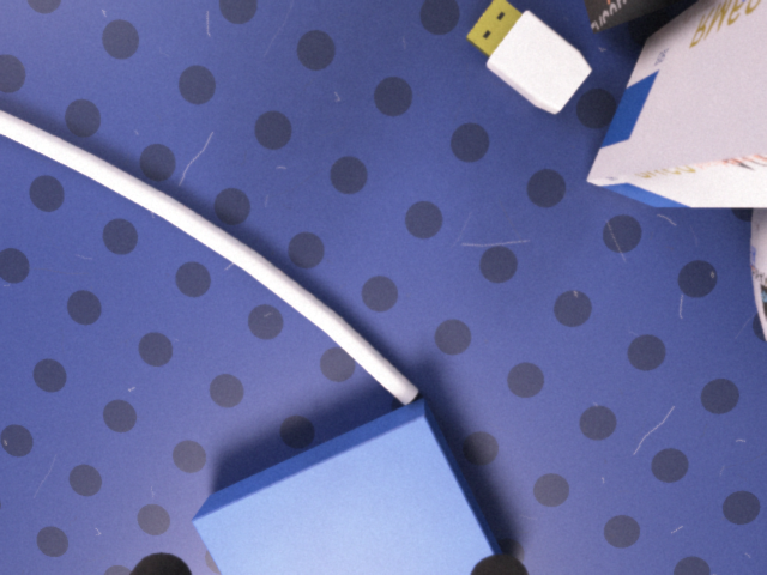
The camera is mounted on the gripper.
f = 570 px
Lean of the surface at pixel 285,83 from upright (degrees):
90
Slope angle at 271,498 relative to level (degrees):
0
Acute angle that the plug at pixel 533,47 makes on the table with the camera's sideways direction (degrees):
38
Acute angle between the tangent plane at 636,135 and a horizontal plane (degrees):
90
